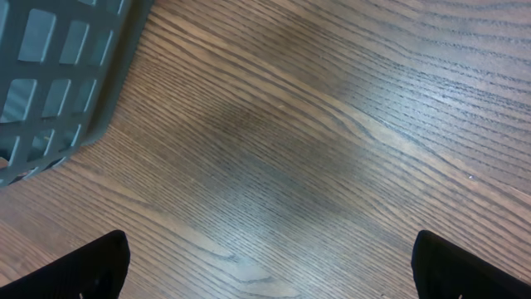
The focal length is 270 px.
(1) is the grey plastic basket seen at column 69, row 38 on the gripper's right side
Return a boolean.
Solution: False
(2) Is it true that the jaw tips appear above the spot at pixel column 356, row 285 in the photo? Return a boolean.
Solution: True.
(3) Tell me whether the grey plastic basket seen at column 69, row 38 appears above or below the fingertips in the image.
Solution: In the image, the grey plastic basket seen at column 69, row 38 is above the fingertips.
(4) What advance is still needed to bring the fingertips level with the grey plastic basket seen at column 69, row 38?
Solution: The grey plastic basket seen at column 69, row 38 is 10.4 cm ahead.
